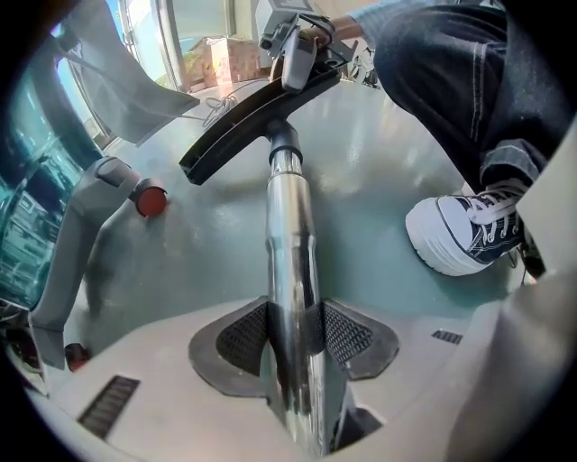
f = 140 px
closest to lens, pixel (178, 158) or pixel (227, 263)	Pixel (227, 263)
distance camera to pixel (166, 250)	12.8 centimeters
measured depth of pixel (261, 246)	13.5 centimeters
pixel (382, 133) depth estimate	26.7 centimeters
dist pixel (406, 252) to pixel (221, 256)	20.6 centimeters
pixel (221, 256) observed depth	12.9 centimeters
